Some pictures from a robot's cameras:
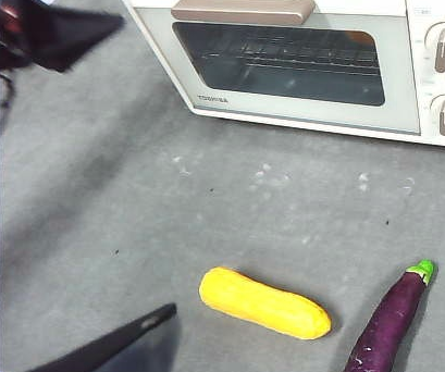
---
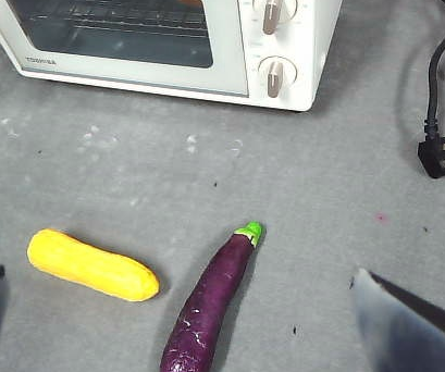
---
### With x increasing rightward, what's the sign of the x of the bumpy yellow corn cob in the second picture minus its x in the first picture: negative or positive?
Negative.

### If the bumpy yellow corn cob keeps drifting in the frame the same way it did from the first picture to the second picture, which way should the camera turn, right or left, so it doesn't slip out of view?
Left.

